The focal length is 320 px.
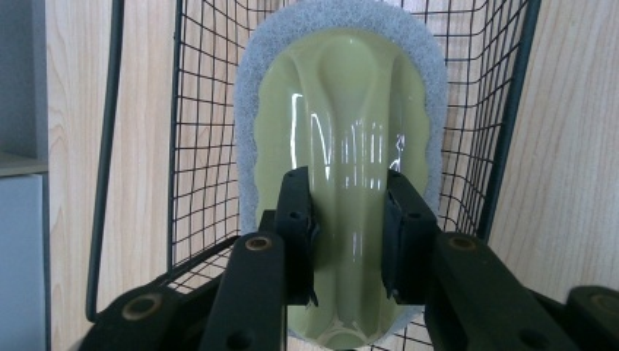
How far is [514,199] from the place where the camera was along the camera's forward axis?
0.18 metres

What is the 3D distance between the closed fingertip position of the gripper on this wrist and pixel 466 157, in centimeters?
11.2

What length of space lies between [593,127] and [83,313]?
45.1 centimetres

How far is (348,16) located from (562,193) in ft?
0.51

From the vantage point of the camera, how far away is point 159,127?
26.1 centimetres

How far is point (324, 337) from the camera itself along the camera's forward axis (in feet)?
0.30

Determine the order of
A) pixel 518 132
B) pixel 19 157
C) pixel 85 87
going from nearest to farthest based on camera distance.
pixel 518 132 < pixel 85 87 < pixel 19 157

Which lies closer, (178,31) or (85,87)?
(178,31)

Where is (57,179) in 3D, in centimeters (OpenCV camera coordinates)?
(-25.2, 0.3, 31.4)

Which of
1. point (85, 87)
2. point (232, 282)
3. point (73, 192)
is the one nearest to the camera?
point (232, 282)

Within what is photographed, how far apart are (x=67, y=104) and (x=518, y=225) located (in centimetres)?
37.8

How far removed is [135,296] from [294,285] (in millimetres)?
36

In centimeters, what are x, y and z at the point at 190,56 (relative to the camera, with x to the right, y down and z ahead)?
(-9.1, -9.1, 24.1)

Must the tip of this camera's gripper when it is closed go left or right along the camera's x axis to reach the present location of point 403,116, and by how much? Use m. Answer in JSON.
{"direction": "right", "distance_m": 0.020}

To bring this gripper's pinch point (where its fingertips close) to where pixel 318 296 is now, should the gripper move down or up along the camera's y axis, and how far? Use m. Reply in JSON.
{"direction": "down", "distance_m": 0.027}

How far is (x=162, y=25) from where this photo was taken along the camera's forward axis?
0.811ft

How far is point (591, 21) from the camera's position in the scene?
15.9cm

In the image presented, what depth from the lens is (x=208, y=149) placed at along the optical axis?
0.769 feet

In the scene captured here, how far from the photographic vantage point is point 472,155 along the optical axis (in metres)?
0.18

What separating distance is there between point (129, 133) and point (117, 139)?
0.62 inches

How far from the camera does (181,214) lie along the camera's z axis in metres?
0.26

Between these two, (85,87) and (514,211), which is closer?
(514,211)

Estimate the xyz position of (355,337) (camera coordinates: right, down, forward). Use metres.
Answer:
(0.013, 0.046, 0.090)

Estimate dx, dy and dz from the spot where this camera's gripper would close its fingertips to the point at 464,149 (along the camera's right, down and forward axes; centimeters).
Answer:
(8.2, -2.3, 7.3)

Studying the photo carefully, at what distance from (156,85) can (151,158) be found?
0.06m

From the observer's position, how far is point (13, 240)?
112.9 cm

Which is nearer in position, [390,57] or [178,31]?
[390,57]
